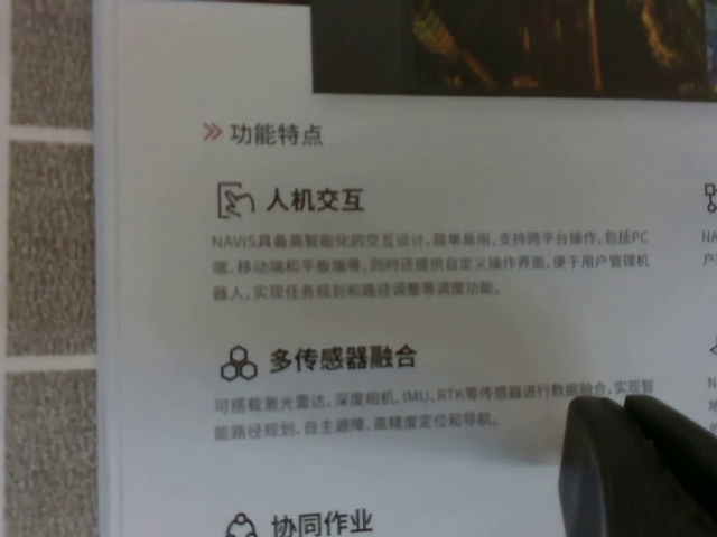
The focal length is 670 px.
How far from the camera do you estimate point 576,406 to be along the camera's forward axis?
0.11 meters

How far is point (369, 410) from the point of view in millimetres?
127

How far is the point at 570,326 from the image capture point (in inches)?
5.37

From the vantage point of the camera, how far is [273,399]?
12.4cm

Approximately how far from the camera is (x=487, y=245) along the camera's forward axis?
0.14m

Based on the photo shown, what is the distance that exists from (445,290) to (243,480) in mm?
52

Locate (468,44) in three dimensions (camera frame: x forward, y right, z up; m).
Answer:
(0.139, 0.023, 0.048)

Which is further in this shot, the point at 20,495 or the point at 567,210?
the point at 567,210

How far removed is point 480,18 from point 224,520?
11.0cm

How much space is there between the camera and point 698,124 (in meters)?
0.15

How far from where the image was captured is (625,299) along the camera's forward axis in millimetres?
139

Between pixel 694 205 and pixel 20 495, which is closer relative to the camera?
pixel 20 495

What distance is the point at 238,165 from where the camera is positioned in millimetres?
128

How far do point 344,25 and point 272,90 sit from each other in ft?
0.07

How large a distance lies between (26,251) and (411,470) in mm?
80

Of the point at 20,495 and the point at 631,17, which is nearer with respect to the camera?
the point at 20,495

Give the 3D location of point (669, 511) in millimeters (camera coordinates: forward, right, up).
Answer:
(76, 35, -26)

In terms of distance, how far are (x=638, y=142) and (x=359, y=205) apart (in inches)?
2.44

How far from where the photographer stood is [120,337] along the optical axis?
0.12 meters

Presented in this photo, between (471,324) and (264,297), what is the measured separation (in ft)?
0.13

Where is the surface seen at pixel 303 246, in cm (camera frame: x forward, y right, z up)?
(12.8, -1.0, 0.6)
